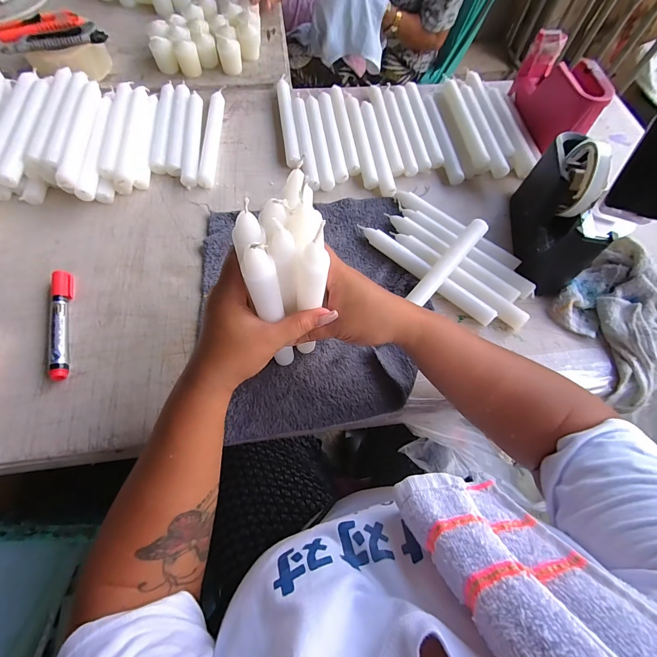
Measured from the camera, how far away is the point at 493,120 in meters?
0.533

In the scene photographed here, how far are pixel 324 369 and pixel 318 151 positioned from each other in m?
0.345

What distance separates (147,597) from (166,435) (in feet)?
0.369

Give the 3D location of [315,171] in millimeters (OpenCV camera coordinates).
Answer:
(-20, -232, 495)

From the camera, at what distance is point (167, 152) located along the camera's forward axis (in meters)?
0.496

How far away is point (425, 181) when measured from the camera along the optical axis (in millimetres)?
526

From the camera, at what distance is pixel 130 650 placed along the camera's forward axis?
0.688ft

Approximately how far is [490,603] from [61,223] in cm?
59.6

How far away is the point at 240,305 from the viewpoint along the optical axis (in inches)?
10.27

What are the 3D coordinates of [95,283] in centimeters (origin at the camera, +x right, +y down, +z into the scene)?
(-29.1, -5.6, 41.9)

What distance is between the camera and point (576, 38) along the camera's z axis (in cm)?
155.3

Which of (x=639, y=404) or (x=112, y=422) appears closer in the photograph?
(x=112, y=422)

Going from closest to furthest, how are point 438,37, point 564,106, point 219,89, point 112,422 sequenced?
point 112,422 → point 564,106 → point 219,89 → point 438,37

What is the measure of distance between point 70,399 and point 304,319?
0.282 m

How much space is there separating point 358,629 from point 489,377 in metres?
0.202

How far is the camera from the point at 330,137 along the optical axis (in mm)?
529

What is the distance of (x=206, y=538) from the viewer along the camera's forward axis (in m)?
0.281

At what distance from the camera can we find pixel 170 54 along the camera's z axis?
1.893 ft

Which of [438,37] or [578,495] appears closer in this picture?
[578,495]

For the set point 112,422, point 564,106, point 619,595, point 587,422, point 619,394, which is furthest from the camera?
point 564,106

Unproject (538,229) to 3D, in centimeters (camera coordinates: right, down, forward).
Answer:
(27.0, -12.7, 43.2)

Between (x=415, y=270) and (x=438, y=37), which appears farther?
(x=438, y=37)

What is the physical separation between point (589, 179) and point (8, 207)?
0.733 metres
